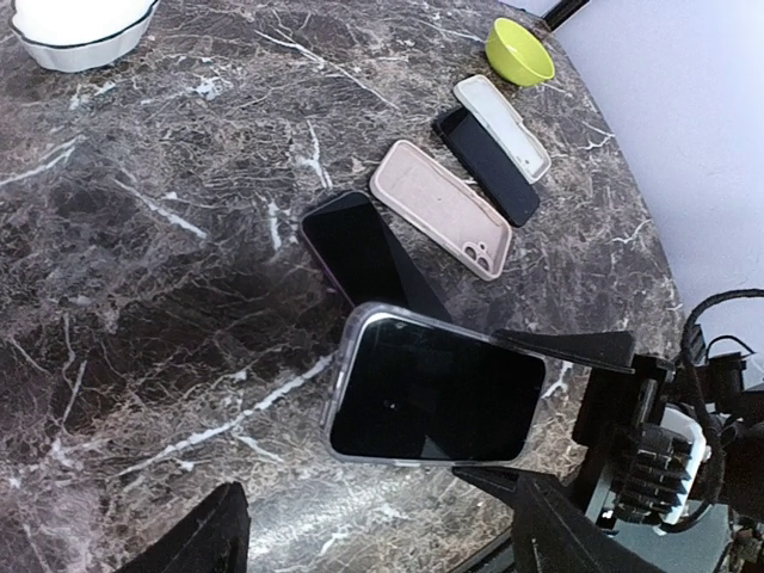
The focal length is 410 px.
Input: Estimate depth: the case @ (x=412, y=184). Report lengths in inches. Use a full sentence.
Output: The estimated depth of the case @ (x=412, y=184) from the camera is 14.5 in.
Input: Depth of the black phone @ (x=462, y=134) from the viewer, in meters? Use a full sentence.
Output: Relative to the camera, the black phone @ (x=462, y=134) sits at a depth of 0.419 m.
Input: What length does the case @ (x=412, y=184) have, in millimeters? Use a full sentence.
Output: Measured end to end, the case @ (x=412, y=184) is approximately 153 mm.
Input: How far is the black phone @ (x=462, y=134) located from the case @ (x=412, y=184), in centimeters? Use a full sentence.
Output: As the crow flies, the black phone @ (x=462, y=134) to the case @ (x=412, y=184) is 10.8 cm.
